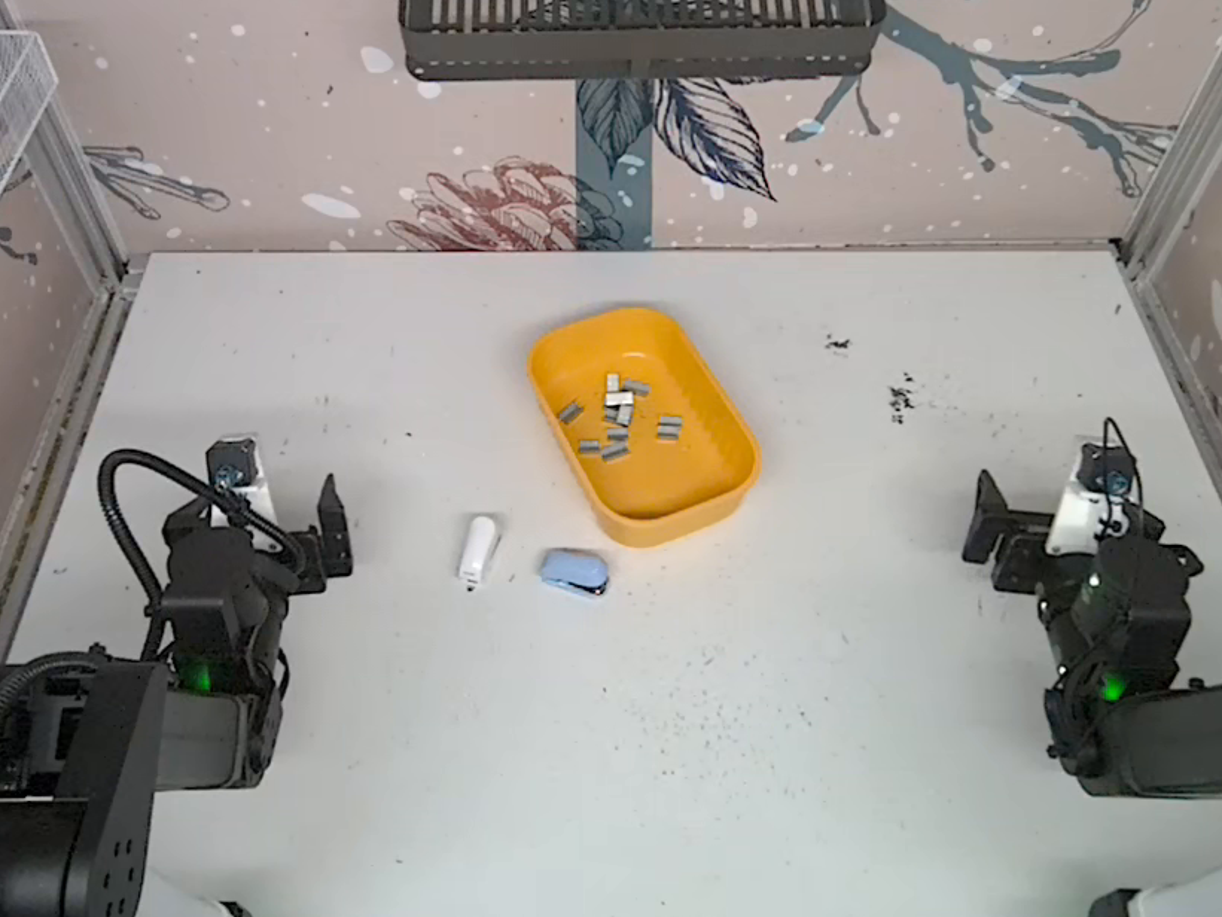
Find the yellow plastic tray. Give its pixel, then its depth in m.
(655, 442), 1.078 m
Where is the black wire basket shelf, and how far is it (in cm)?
(517, 6), 108.1 cm
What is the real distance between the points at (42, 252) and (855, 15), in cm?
86.1
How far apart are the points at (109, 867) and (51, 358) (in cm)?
83.5
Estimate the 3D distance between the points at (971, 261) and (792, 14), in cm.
44.5
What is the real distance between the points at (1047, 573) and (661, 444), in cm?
37.9
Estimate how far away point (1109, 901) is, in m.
0.680
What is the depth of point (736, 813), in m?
0.848
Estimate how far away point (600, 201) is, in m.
1.229
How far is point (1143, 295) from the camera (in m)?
1.254
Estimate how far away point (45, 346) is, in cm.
117.6
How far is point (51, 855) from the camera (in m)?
0.448
